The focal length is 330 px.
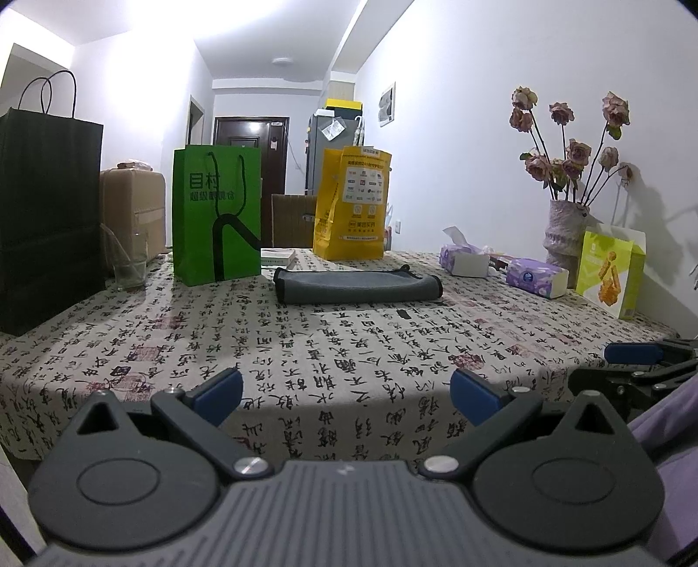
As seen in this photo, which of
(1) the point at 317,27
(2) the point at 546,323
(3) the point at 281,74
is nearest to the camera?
(2) the point at 546,323

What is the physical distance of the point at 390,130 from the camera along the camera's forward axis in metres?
2.417

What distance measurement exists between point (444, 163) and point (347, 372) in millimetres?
1606

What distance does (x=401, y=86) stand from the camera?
213.1 cm

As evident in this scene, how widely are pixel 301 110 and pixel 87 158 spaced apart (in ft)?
15.570

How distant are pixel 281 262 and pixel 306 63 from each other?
4.007 m

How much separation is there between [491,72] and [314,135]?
2389mm

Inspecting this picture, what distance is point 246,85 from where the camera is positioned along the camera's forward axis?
3.979 m

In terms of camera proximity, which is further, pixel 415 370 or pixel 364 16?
pixel 364 16

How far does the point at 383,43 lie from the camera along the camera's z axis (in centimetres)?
243.2

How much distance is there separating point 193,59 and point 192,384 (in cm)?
404.4

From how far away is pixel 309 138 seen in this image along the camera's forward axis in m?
3.248

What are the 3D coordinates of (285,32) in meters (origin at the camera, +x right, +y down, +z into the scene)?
(-0.657, -2.771, 2.624)

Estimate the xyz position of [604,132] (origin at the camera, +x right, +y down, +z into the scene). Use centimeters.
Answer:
(73.2, -45.1, 62.1)

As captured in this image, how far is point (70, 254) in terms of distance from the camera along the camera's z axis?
1.307 feet

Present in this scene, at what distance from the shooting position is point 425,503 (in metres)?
0.047

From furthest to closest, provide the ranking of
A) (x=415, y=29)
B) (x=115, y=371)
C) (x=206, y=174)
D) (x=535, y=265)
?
(x=415, y=29), (x=535, y=265), (x=206, y=174), (x=115, y=371)

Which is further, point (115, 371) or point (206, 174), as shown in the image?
point (206, 174)

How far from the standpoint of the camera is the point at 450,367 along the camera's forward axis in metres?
0.345

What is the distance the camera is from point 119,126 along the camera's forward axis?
79.69 inches

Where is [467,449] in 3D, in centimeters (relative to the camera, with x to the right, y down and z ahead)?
(2.7, 3.5, 6.3)

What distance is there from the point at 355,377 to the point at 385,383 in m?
0.031

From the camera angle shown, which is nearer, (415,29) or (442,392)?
(442,392)
